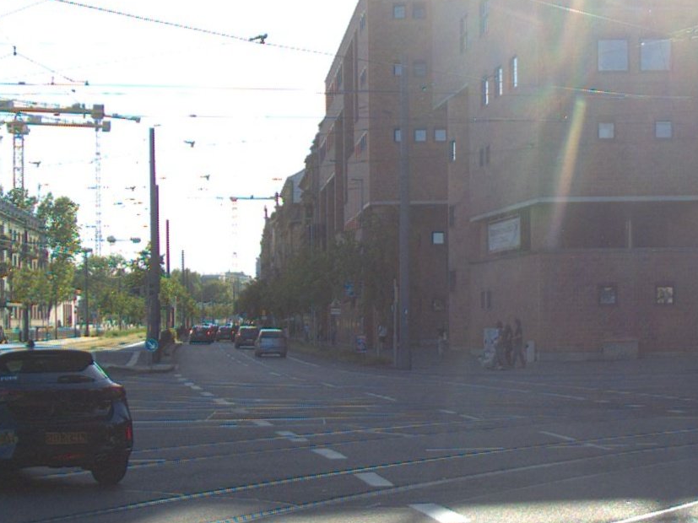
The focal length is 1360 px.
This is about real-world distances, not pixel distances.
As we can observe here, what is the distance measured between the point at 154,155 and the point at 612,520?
52.2 meters

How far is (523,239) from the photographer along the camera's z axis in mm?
70709

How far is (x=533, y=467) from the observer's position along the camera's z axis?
15.1 metres

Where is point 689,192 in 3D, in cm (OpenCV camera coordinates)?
(1423, -279, 5601)

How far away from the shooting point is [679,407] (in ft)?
78.4

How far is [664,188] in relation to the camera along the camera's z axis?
56.2 meters

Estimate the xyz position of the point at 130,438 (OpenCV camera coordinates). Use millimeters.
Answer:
(-2183, 1699, 13950)

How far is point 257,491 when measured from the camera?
1380cm

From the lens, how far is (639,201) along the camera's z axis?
57630 millimetres

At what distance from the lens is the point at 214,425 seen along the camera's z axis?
74.7ft

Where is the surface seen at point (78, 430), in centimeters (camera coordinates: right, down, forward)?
(-264, 159, 1366)

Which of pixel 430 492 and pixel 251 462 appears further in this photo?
pixel 251 462

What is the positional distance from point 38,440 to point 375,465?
4158 mm

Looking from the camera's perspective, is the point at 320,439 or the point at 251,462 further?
the point at 320,439

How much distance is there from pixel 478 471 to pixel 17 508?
504 centimetres

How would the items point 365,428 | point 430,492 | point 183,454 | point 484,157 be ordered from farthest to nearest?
point 484,157 → point 365,428 → point 183,454 → point 430,492

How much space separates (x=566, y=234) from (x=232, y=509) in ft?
191

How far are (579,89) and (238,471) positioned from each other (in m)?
43.7

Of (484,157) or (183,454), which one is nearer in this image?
(183,454)

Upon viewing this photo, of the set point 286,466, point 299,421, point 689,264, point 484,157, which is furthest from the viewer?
point 484,157

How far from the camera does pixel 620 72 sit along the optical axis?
56686 millimetres

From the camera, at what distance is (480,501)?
12088mm

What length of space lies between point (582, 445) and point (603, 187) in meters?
40.1
